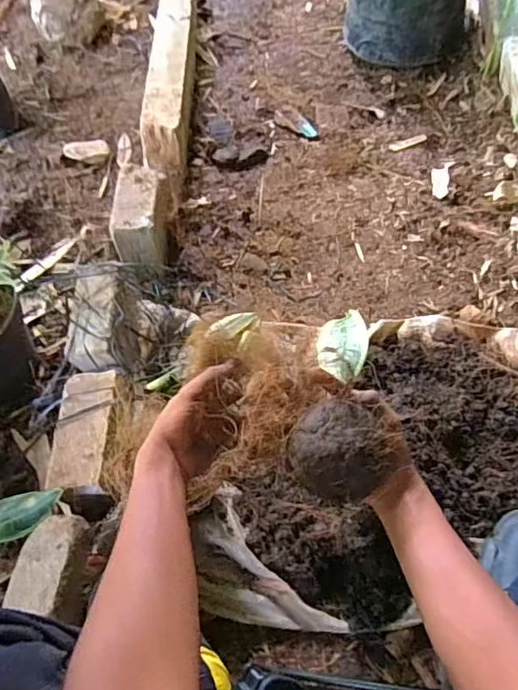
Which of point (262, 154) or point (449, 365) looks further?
point (262, 154)

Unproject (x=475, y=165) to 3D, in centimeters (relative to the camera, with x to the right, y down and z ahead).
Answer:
(49.8, -40.4, 122.9)

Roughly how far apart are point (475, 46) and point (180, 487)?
1482 mm

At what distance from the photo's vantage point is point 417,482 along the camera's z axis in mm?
519

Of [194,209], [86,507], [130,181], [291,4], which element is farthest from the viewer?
[291,4]

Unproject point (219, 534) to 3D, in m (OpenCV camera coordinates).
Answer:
(-0.056, 0.282, 0.774)

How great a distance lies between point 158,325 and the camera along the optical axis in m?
0.937

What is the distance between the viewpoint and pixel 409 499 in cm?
50.5

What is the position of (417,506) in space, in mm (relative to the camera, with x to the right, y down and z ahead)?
(155, 160, 499)

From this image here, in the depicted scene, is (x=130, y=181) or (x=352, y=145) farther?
(x=352, y=145)

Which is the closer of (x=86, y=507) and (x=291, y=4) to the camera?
(x=86, y=507)

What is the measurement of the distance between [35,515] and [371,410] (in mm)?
482

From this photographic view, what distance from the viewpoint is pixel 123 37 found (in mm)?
1597

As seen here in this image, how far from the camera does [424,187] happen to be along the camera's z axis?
47.95 inches

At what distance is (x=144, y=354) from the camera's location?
2.968ft

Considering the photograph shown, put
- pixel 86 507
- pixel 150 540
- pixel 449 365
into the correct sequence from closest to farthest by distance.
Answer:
pixel 150 540 < pixel 86 507 < pixel 449 365

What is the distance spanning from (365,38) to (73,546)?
4.510 feet

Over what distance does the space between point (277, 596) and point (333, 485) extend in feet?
1.123

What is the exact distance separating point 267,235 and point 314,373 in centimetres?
68.0

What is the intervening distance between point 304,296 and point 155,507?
695mm

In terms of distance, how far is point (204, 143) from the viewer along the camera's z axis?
1312 millimetres

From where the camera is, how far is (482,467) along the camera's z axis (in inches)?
32.03

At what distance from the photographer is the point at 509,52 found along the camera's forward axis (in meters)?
1.252
